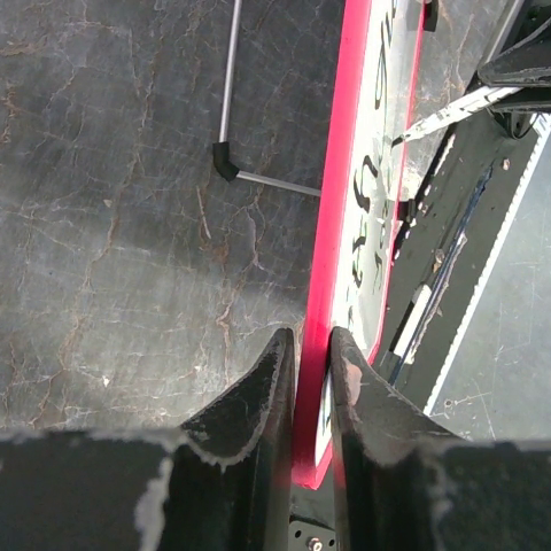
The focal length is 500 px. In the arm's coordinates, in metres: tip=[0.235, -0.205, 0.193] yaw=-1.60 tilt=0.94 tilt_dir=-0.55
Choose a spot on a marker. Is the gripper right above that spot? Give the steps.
Marker: at (483, 96)
Going straight down, the gripper lands at: (139, 282)
Offset right in the image ≈ 0.136 m
Offset up in the image ≈ 0.098 m
Image right, in the arm's axes = (cos(yaw), sin(yaw)) = (cos(-1.60), sin(-1.60)) = (-0.029, -1.000)
Image up, in the arm's axes = (-sin(yaw), cos(yaw)) = (1.000, -0.029)
Move = offset right × image right + offset up × image up = 0.136 × (-0.029, -1.000) + 0.098 × (1.000, -0.029) = (0.094, -0.139) m
Goal = tip + move = (0.235, -0.205) + (0.094, -0.139) = (0.329, -0.344) m
Length of the move = √(0.094² + (-0.139)²) = 0.168 m
Lined up (within 0.02 m)? 0.168 ≥ 0.02, so no
